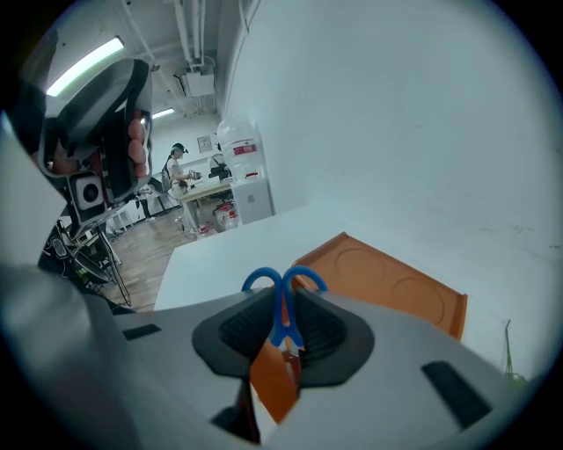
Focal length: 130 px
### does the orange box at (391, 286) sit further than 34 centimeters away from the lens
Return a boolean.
false

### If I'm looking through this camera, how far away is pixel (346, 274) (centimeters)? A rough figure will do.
18 centimeters

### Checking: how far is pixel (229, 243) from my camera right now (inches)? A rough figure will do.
16 inches

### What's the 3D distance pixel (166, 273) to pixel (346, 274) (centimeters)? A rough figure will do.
46 centimeters

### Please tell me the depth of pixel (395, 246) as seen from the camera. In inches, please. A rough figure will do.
11 inches

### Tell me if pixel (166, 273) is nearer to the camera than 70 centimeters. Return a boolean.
true

